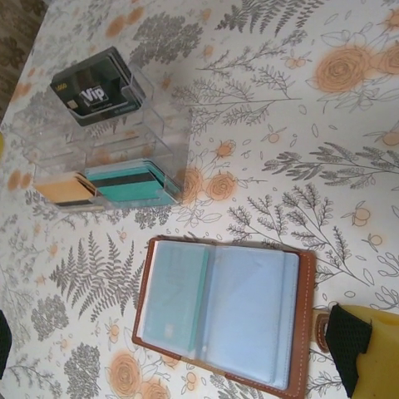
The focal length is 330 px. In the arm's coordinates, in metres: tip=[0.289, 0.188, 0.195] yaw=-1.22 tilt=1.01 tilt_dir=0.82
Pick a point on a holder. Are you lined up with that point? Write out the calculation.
Holder: at (225, 319)
Going straight down, the gripper lands at: (318, 332)
Gap right in the picture ≈ -0.067 m
Gap up in the picture ≈ 0.012 m
Picture right, in the arm's axes = (cos(yaw), sin(yaw)) = (cos(-1.22), sin(-1.22)) = (0.344, -0.939)
Picture up, in the arm's axes = (-sin(yaw), cos(yaw)) = (0.939, 0.344)
Move = gap right × picture right + gap up × picture up = -0.067 × (0.344, -0.939) + 0.012 × (0.939, 0.344) = (-0.012, 0.067) m
Goal = tip + move = (0.289, 0.188) + (-0.012, 0.067) = (0.277, 0.255) m
Length of the move = √((-0.012)² + 0.067²) = 0.068 m
Lined up (within 0.02 m)? 0.068 ≥ 0.02, so no
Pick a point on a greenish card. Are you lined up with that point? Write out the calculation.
Greenish card: at (171, 307)
Going straight down, the gripper lands at: (318, 332)
Gap right in the picture ≈ -0.119 m
Gap up in the picture ≈ 0.025 m
Picture right, in the arm's axes = (cos(yaw), sin(yaw)) = (cos(-1.22), sin(-1.22)) = (0.344, -0.939)
Picture up, in the arm's axes = (-sin(yaw), cos(yaw)) = (0.939, 0.344)
Move = gap right × picture right + gap up × picture up = -0.119 × (0.344, -0.939) + 0.025 × (0.939, 0.344) = (-0.017, 0.120) m
Goal = tip + move = (0.289, 0.188) + (-0.017, 0.120) = (0.272, 0.308) m
Length of the move = √((-0.017)² + 0.120²) = 0.121 m
Lined up (within 0.02 m)? 0.121 ≥ 0.02, so no
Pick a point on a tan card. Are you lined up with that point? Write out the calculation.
Tan card: at (67, 190)
Going straight down, the gripper lands at: (318, 332)
Gap right in the picture ≈ -0.235 m
Gap up in the picture ≈ 0.161 m
Picture right, in the arm's axes = (cos(yaw), sin(yaw)) = (cos(-1.22), sin(-1.22)) = (0.344, -0.939)
Picture up, in the arm's axes = (-sin(yaw), cos(yaw)) = (0.939, 0.344)
Move = gap right × picture right + gap up × picture up = -0.235 × (0.344, -0.939) + 0.161 × (0.939, 0.344) = (0.070, 0.276) m
Goal = tip + move = (0.289, 0.188) + (0.070, 0.276) = (0.359, 0.464) m
Length of the move = √(0.070² + 0.276²) = 0.285 m
Lined up (within 0.02 m)? 0.285 ≥ 0.02, so no
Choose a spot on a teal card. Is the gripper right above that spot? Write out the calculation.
Teal card: at (131, 186)
Going straight down, the gripper lands at: (318, 332)
Gap right in the picture ≈ -0.145 m
Gap up in the picture ≈ 0.142 m
Picture right, in the arm's axes = (cos(yaw), sin(yaw)) = (cos(-1.22), sin(-1.22)) = (0.344, -0.939)
Picture up, in the arm's axes = (-sin(yaw), cos(yaw)) = (0.939, 0.344)
Move = gap right × picture right + gap up × picture up = -0.145 × (0.344, -0.939) + 0.142 × (0.939, 0.344) = (0.083, 0.185) m
Goal = tip + move = (0.289, 0.188) + (0.083, 0.185) = (0.372, 0.373) m
Length of the move = √(0.083² + 0.185²) = 0.203 m
Lined up (within 0.02 m)? 0.203 ≥ 0.02, so no
